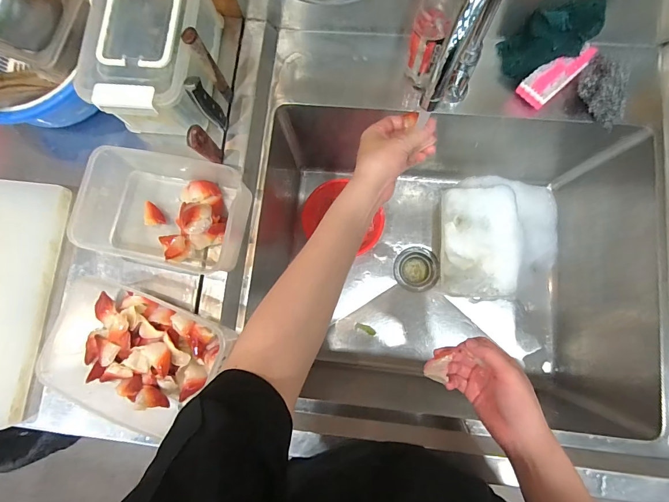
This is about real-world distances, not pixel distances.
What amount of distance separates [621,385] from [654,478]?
0.165 meters

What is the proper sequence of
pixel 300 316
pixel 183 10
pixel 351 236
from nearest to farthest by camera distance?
1. pixel 300 316
2. pixel 351 236
3. pixel 183 10

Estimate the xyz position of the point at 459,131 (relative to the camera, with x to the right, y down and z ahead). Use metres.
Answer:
(0.293, -0.280, 0.811)

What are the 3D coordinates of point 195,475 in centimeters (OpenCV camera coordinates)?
(-9.0, 14.6, 22.5)

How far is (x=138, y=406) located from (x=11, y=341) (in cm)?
57.6

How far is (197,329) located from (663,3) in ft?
3.046

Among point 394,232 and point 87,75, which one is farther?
point 394,232

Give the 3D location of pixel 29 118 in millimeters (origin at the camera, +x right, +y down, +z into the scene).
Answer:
(-501, -217, 568)

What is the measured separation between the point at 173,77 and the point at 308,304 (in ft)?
1.326

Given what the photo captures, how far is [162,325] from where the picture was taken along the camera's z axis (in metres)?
0.536

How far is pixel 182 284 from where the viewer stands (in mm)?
581

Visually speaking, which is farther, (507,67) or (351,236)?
(507,67)

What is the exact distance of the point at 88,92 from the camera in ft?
1.710

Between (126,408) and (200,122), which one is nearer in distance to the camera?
(126,408)

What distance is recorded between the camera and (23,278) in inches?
29.41

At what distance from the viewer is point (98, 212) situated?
1.882 ft

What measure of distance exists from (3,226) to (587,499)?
40.32 inches

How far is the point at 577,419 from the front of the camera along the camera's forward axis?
0.745 metres

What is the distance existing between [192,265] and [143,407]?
223 mm

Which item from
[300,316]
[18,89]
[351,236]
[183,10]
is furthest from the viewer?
[18,89]

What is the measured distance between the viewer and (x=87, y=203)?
557 mm

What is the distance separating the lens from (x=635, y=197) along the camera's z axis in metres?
0.613

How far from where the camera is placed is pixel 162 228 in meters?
0.584
